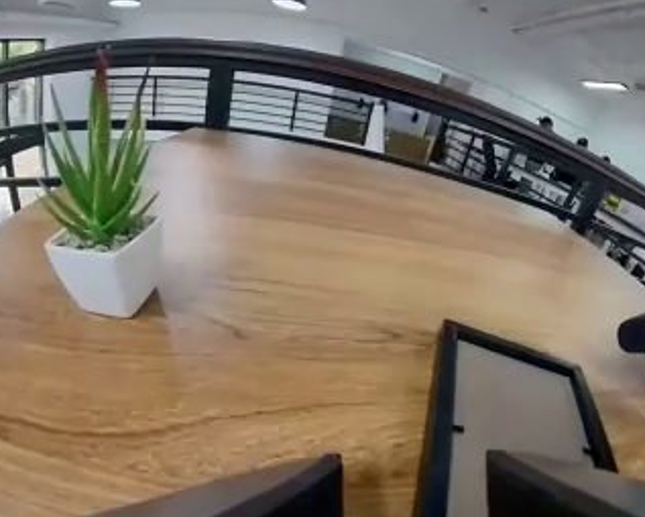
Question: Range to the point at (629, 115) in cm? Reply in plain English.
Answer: The camera sees the point at (629, 115) at a depth of 347.5 cm.

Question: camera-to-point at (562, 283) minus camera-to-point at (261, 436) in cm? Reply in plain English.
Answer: The extra depth of the point at (562, 283) over the point at (261, 436) is 19.5 cm.

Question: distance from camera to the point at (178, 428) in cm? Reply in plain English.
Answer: The camera is separated from the point at (178, 428) by 12.1 cm.

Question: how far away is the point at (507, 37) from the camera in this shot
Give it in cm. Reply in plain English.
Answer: The scene depth at the point at (507, 37) is 418.6 cm.

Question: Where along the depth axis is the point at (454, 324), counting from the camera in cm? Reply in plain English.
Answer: Looking through the camera, the point at (454, 324) is about 18.7 cm away.

